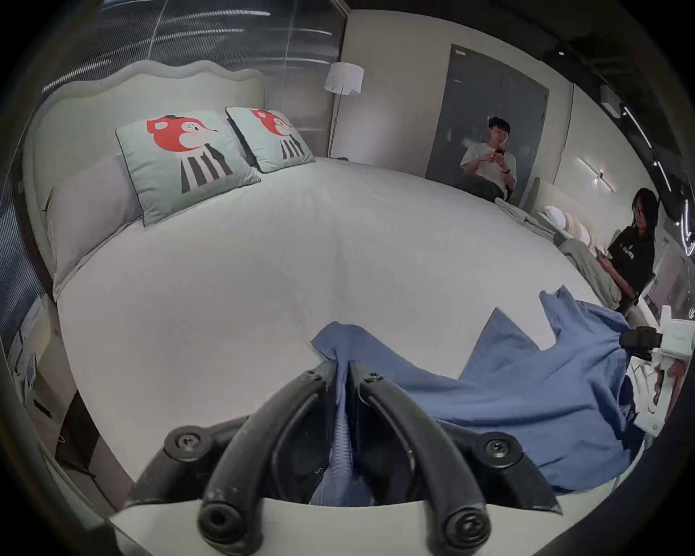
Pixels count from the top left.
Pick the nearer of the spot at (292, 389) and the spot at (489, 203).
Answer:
The spot at (292, 389)
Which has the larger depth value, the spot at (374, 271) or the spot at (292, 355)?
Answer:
The spot at (374, 271)
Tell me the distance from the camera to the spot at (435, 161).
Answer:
2.23 meters
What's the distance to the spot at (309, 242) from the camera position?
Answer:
0.35 meters
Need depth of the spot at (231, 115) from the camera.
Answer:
0.63 meters
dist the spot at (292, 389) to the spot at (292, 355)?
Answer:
0.12 meters
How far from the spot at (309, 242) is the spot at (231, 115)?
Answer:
0.85 meters
